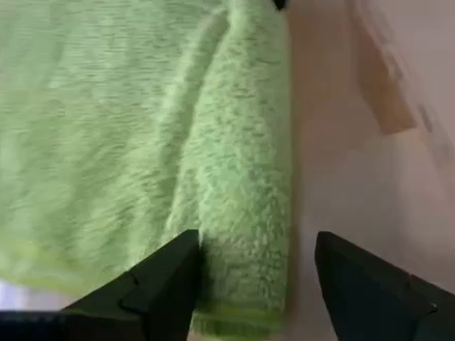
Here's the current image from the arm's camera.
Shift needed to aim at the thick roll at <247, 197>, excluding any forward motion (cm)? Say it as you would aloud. One centimetre left and two centimetres up
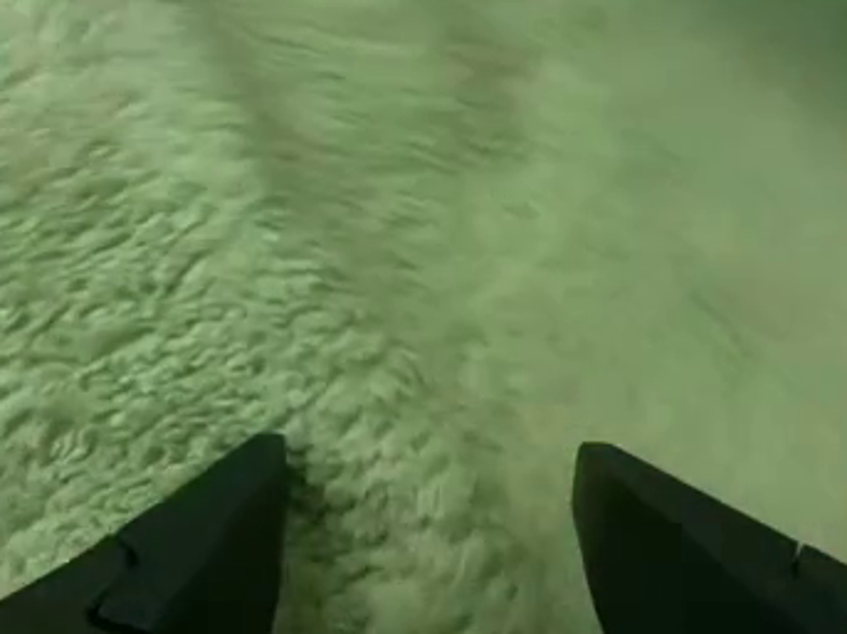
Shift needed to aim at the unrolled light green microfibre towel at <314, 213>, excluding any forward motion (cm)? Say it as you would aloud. Two centimetres left and three centimetres up
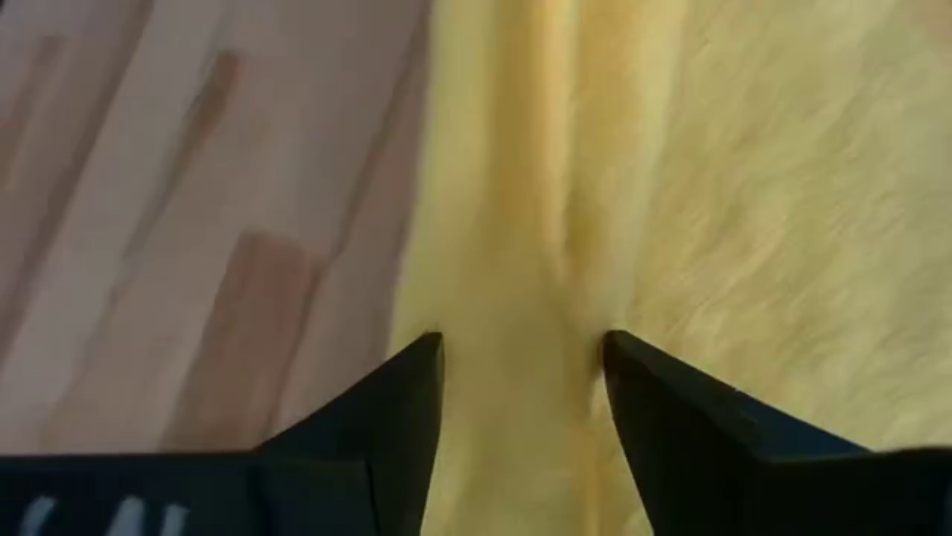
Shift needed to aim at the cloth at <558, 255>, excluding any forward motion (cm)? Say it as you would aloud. One centimetre right and one centimetre up
